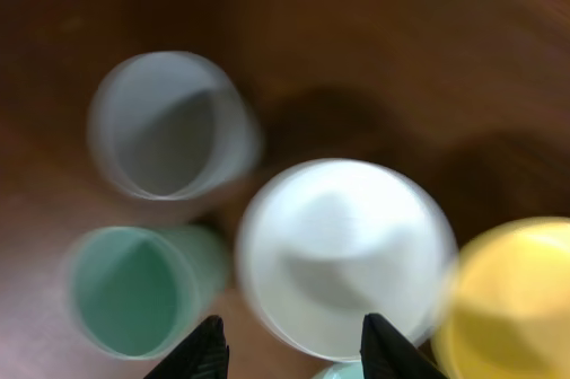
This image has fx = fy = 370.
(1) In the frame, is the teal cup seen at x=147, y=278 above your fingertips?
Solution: Yes.
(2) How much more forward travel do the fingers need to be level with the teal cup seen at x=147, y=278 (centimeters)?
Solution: 14 cm or so.
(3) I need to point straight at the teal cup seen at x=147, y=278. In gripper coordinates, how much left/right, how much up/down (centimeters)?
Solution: The sideways and vertical offset from the gripper's axis to the teal cup seen at x=147, y=278 is 11 cm to the left and 9 cm down.
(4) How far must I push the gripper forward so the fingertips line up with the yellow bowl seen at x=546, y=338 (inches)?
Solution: Approx. 4 in.
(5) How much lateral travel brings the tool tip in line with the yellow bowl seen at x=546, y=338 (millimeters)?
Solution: For the yellow bowl seen at x=546, y=338: 161 mm to the right.
